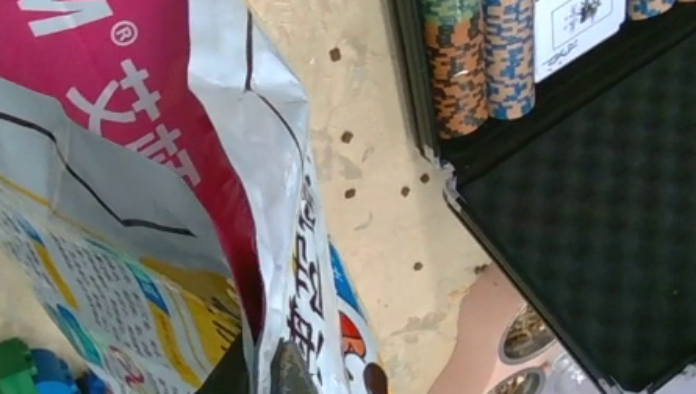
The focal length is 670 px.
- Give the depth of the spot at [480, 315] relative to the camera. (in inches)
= 28.3
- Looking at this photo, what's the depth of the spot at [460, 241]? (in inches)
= 25.9
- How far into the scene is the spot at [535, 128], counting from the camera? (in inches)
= 21.4
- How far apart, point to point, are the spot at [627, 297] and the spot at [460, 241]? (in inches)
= 7.5
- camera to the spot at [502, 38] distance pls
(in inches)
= 18.3
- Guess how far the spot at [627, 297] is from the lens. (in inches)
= 19.5
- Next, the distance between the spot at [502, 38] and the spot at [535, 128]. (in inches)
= 4.1
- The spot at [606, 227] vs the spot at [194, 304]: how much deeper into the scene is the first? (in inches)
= 14.5
